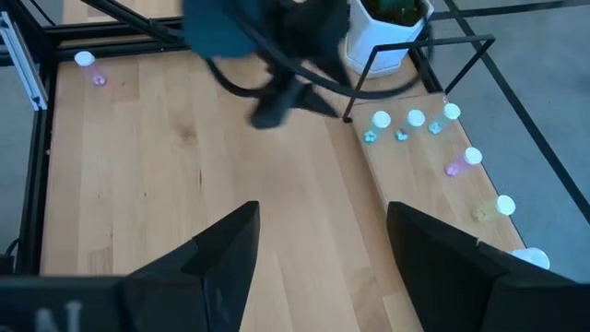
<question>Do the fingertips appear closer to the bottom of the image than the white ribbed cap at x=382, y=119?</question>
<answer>yep</answer>
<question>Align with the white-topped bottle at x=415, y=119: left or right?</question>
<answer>right</answer>
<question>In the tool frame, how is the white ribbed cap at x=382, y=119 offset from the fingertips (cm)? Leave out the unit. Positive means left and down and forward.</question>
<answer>(-12.4, 4.4, 35.6)</answer>
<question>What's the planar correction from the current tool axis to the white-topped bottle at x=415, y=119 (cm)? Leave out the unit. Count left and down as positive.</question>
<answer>(-17.8, 4.5)</answer>
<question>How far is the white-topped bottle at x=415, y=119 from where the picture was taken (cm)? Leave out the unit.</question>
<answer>46.4</answer>
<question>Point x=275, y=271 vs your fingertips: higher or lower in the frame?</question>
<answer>lower</answer>
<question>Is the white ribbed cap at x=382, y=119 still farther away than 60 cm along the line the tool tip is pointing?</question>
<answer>nope</answer>
